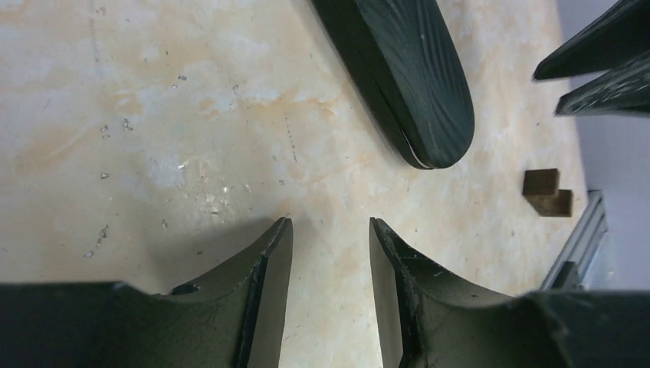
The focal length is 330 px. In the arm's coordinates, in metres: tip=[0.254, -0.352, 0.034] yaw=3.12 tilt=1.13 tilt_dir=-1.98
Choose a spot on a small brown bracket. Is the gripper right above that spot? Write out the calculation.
Small brown bracket: pixel (549, 198)
Where the gripper would land: (304, 226)
Error right in the image ≈ 0.292 m
Error up in the image ≈ 0.028 m
Image right, in the arm's axes = (cos(yaw), sin(yaw)) = (cos(3.12), sin(3.12)) = (-1.000, 0.022)
Image up, in the arm's axes = (-sin(yaw), cos(yaw)) = (-0.022, -1.000)
Move = error right · image right + error up · image up = 0.292 · (-1.000, 0.022) + 0.028 · (-0.022, -1.000) = (-0.293, -0.022) m
Target = tip + move = (0.254, -0.352) + (-0.293, -0.022) = (-0.039, -0.374) m
Length of the move = √((-0.293)² + (-0.022)²) = 0.294 m
Lined up (within 0.02 m)? 0.294 ≥ 0.02, so no
